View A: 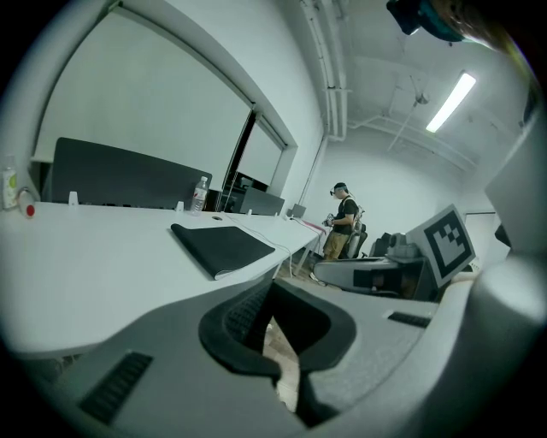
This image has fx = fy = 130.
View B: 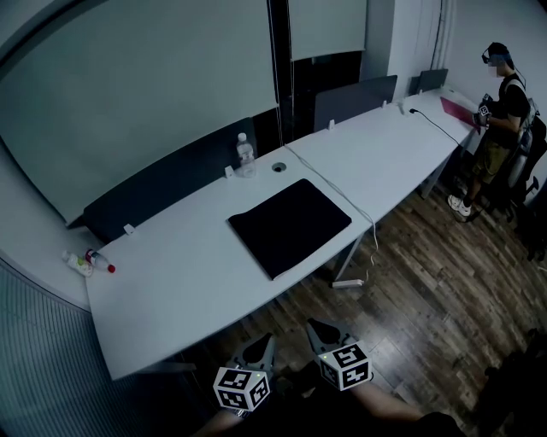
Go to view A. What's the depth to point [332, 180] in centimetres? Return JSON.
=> {"estimate_cm": 286}
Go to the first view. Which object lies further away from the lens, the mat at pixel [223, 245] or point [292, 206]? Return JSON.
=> {"estimate": "point [292, 206]"}
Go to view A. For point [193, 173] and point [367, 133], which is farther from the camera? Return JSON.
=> {"estimate": "point [367, 133]"}
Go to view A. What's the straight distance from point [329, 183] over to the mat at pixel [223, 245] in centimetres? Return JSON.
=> {"estimate_cm": 299}
